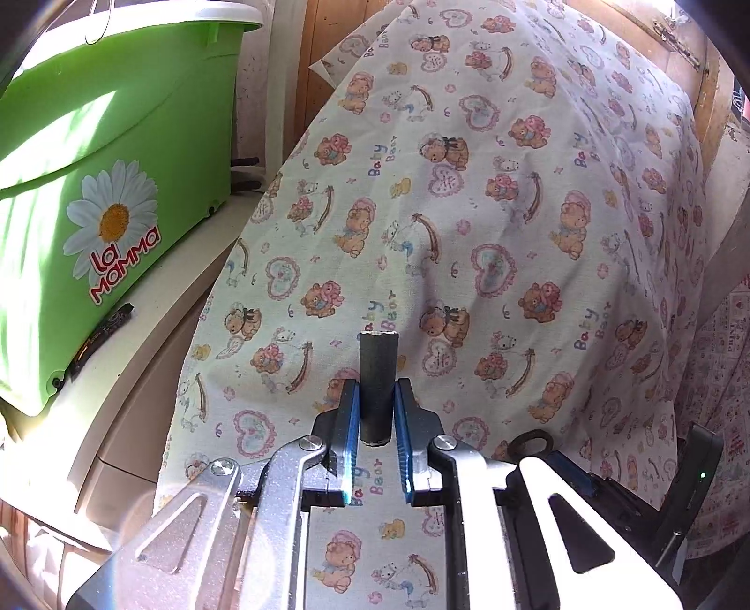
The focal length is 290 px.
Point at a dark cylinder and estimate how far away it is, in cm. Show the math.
Pixel: (378, 348)
Opposite edges: (359, 388), (393, 388)
Apparent span = 393 − 359 = 34 px
True span ≈ 1.4 cm
Distance from the camera = focal length × true span / apparent span = 290 × 1.4 / 34 = 11.9 cm
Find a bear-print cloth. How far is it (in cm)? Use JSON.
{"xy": [467, 200], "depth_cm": 18.1}
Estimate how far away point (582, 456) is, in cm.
19.2
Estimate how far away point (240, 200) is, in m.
0.36
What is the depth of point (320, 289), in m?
0.22
